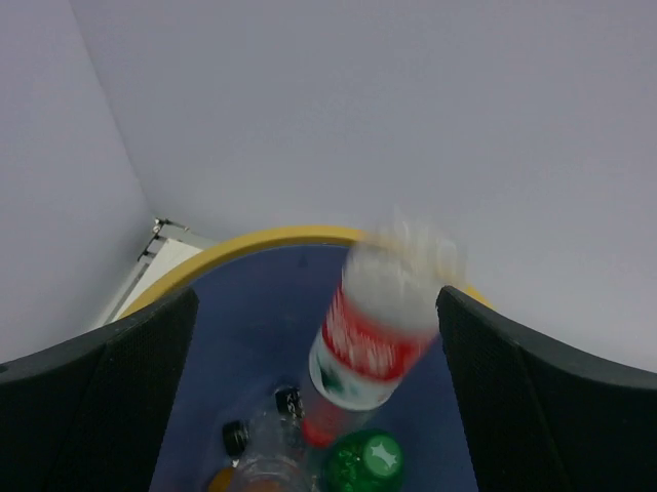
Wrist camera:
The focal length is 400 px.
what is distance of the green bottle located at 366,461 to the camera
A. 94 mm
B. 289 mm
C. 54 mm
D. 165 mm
B
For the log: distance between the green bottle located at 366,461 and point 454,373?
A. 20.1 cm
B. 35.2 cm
A
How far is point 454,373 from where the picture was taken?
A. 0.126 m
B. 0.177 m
A
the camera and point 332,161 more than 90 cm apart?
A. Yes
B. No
B
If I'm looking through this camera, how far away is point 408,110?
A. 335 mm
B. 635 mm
A
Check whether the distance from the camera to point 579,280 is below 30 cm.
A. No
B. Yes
A
